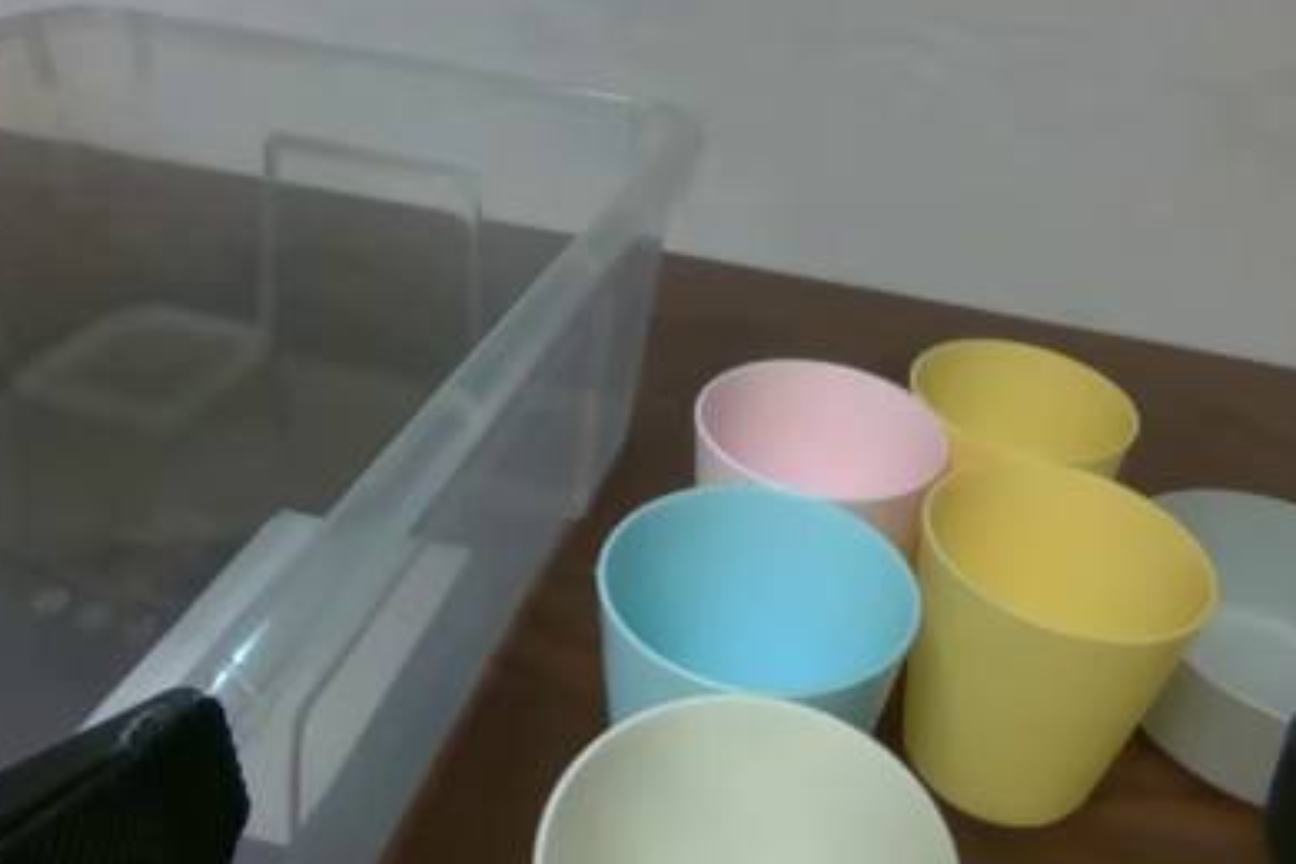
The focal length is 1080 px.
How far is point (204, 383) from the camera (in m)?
0.442
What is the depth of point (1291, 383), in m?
0.577
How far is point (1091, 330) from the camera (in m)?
0.606
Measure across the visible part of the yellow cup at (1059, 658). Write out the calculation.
Actual size: about 6.9 cm
Edge pixels: (918, 567), (1144, 713)
Size in the image = sqrt((1144 - 918)^2 + (713 - 567)^2) = 269 px
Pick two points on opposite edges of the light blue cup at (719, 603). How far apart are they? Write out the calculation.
Actual size: about 7.6 cm
Edge pixels: (602, 599), (917, 612)
Size in the image = sqrt((917 - 602)^2 + (612 - 599)^2) = 315 px
